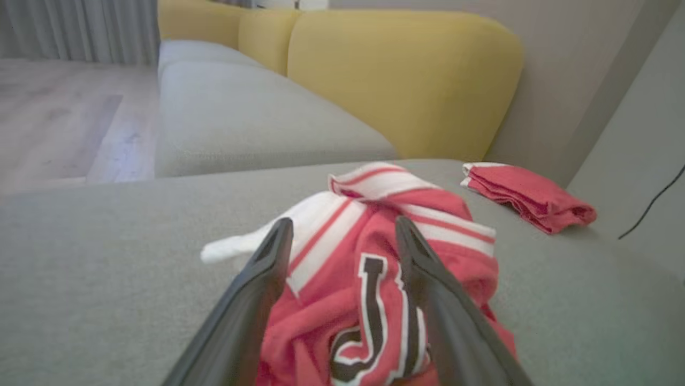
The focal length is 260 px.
**Question:** I want the one farther from the camera, pixel (334, 316) or pixel (484, 128).
**Answer:** pixel (484, 128)

**Question:** I want the one farther from the camera, pixel (77, 168) or pixel (474, 100).
**Answer:** pixel (77, 168)

**Question:** I want the one farther from the camera, pixel (298, 62) or pixel (108, 95).
**Answer:** pixel (108, 95)

**Question:** Give the depth of pixel (224, 355) relative to the camera. (in mm) Just the number.
**Answer:** 57

**Question:** Find the real distance, not the image one, between pixel (108, 95) and pixel (474, 100). (in mm) Just the number.
**Answer:** 2180

**Question:** How distant is pixel (298, 62) from pixel (484, 128), in mm? Just the number.
**Answer:** 987

